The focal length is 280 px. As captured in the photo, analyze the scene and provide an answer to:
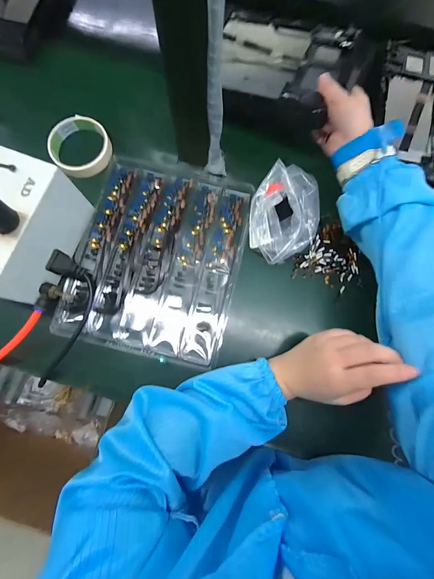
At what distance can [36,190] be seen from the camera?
31.2 cm

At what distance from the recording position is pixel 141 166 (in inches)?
16.61

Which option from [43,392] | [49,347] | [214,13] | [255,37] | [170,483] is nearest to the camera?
[214,13]

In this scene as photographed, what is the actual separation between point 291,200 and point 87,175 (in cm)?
29.5

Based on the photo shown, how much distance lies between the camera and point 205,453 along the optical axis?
314mm

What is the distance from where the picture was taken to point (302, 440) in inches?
14.93

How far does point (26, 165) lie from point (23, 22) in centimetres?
34.4

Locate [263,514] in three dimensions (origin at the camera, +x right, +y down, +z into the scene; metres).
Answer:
(0.044, 0.211, 0.265)

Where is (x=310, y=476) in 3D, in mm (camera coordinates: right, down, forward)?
(98, 197, 298)

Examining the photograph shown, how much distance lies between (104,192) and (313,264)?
0.322 metres

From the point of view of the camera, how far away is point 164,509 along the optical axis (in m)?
0.277

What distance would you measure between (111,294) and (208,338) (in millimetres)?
145

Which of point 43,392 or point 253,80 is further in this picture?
point 43,392

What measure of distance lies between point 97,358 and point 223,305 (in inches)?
7.27

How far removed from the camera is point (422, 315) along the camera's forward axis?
26.9 centimetres

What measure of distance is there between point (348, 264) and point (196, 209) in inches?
9.20

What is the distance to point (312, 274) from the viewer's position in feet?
1.326

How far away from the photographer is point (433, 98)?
446 mm

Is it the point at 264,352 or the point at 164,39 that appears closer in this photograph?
the point at 164,39

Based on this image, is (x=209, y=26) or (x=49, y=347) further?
(x=49, y=347)

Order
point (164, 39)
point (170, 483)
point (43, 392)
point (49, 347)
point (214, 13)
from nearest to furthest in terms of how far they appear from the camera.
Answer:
point (214, 13) → point (164, 39) → point (170, 483) → point (49, 347) → point (43, 392)

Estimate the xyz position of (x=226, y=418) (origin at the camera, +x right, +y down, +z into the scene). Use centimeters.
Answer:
(1.1, 14.5, 31.7)

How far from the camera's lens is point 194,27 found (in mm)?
241
